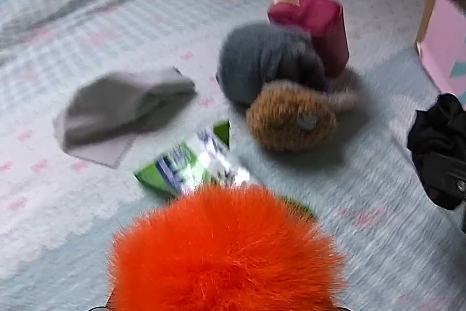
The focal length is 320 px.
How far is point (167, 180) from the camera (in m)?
0.19
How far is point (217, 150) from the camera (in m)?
0.19
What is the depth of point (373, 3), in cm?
45.7
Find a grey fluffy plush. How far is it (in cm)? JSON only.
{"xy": [259, 54], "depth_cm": 23.0}
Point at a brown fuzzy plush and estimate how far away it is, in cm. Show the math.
Pixel: (288, 118)
Endpoints: (291, 83), (291, 151)
Size in pixels = 151 - 83 = 68 px
Physical size ≈ 5.1 cm
Depth = focal length · physical size / size in pixels = 320 · 5.1 / 68 = 24.0 cm
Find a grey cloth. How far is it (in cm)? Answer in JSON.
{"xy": [100, 122], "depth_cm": 25.1}
